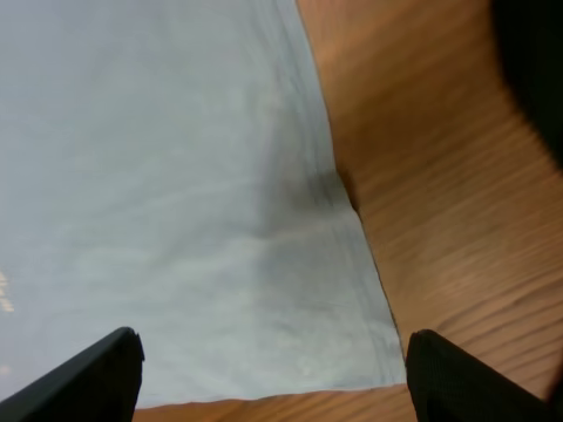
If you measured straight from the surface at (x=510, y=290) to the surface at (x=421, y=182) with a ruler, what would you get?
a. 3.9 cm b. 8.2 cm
b
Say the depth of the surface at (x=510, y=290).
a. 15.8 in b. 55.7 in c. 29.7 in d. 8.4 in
d
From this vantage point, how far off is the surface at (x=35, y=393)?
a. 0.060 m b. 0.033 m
a
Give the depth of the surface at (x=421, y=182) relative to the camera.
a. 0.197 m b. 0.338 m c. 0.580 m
a
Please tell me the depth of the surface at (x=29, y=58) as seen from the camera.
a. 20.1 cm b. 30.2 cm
a
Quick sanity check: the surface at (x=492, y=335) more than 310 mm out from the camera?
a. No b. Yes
a
